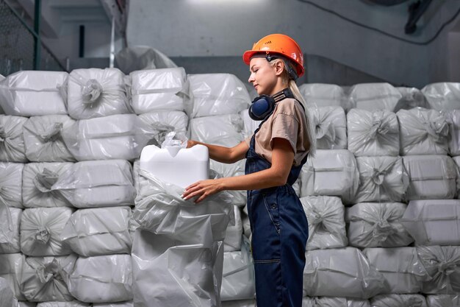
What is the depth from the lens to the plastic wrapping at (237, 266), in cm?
281.8
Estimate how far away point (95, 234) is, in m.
2.826
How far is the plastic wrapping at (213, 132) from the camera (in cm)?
308.4
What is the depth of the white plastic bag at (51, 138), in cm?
299.0
